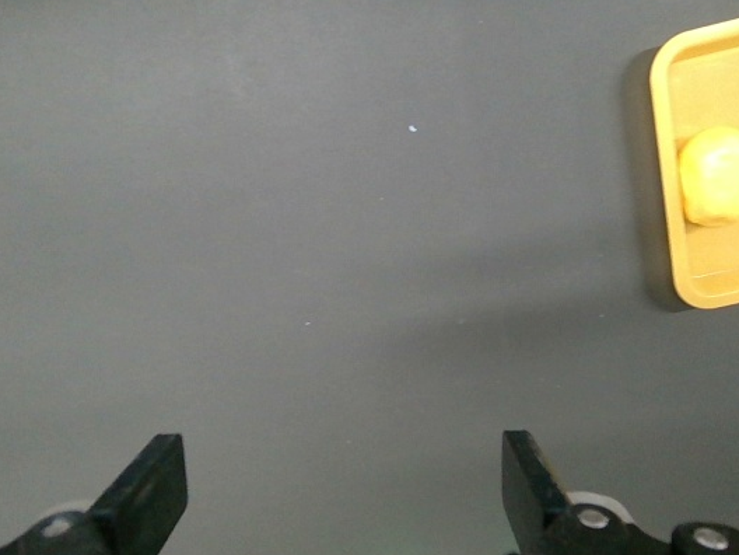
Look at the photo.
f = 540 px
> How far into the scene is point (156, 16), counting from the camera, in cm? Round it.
Approx. 50 centimeters
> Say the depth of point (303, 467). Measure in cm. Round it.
Approx. 61 centimeters
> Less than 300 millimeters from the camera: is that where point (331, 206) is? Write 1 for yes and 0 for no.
0
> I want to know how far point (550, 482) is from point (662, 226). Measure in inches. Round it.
Approx. 19 inches
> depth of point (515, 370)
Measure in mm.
Approx. 577 millimeters
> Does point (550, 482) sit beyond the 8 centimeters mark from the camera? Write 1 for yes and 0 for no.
1
